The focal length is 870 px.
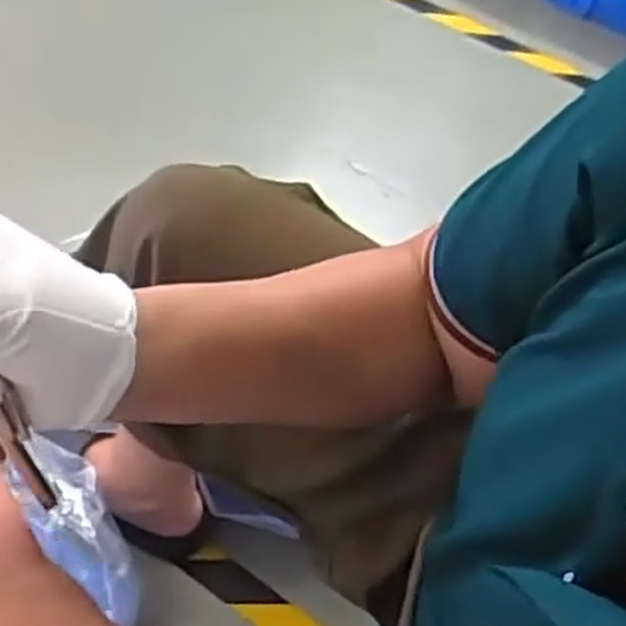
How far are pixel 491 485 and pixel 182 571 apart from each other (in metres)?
0.643

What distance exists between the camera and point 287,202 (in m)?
0.567

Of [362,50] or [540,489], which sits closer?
[540,489]

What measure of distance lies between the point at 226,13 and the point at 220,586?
974mm

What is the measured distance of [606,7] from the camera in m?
1.579

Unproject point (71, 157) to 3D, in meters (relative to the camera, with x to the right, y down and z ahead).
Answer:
(-0.355, -0.227, 1.255)

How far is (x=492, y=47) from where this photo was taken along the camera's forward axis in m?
1.531

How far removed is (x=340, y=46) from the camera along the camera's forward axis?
149.9 cm

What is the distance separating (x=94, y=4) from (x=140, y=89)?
0.592 feet

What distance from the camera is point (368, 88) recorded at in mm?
1439

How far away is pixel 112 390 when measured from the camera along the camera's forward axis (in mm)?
329

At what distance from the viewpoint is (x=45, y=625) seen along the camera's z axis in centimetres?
32.9

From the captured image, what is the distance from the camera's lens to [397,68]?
147.5cm

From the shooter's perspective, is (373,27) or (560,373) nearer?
(560,373)

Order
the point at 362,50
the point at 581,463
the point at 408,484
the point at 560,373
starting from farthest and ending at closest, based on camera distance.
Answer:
the point at 362,50 > the point at 408,484 > the point at 560,373 > the point at 581,463

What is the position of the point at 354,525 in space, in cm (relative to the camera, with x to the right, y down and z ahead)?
(2.5, 13.8, 56.4)

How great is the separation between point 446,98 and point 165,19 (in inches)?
18.67

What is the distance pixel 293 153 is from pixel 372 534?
0.862 meters

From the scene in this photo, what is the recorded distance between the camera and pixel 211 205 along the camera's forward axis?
543mm

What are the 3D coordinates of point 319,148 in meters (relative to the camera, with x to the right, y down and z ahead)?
(0.005, -0.248, 1.349)

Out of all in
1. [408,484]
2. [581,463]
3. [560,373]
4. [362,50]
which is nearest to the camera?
[581,463]

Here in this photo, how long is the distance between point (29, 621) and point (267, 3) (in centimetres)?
136.4

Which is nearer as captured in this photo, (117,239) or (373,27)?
(117,239)
